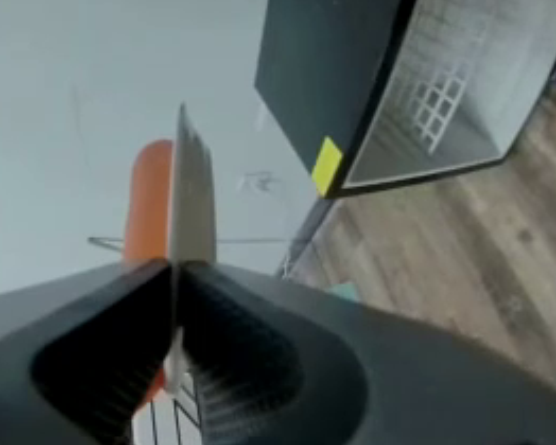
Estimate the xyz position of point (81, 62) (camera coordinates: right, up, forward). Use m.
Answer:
(-0.402, 0.313, 0.518)

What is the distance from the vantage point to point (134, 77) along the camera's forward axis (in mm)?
594

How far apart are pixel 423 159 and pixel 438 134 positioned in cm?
5.0

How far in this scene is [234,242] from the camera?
4.443 ft

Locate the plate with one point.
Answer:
(181, 168)

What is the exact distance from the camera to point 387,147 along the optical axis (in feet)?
1.754

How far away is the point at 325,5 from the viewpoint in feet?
1.242

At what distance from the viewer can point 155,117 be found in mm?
709

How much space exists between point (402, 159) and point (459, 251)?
453mm

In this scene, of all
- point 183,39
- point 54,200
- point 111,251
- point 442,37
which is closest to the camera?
point 442,37

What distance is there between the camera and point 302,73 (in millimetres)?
478

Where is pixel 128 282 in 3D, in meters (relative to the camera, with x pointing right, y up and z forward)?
(-0.042, -0.020, 0.091)

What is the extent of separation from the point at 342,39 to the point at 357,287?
1034 millimetres

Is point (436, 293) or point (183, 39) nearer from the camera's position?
point (183, 39)

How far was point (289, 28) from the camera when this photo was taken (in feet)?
1.579

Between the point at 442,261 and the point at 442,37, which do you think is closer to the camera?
the point at 442,37

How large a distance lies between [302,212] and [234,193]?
0.343m

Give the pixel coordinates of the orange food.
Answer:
[149,193]

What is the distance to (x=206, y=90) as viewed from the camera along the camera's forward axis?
2.253 feet
